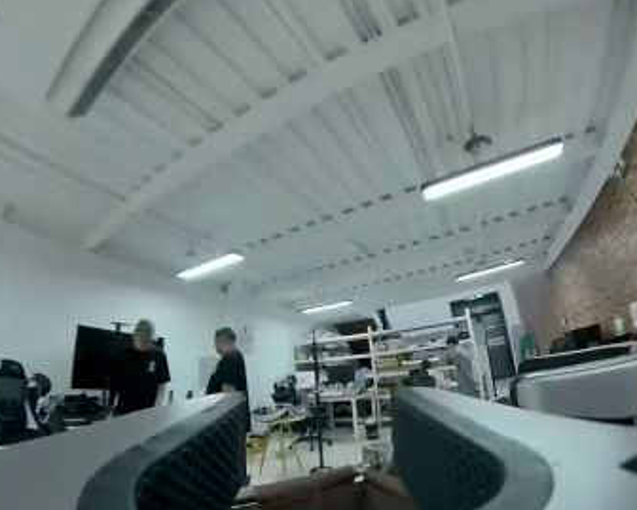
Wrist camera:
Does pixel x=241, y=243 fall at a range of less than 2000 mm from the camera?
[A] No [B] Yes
[A]
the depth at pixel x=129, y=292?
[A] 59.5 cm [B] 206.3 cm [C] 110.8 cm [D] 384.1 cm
[D]
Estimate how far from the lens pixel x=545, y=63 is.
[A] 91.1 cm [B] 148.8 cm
[B]
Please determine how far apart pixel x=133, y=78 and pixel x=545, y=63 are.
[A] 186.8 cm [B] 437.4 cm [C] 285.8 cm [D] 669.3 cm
[C]
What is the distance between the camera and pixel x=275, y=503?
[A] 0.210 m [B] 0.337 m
[B]
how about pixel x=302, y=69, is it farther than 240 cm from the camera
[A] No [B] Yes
[A]
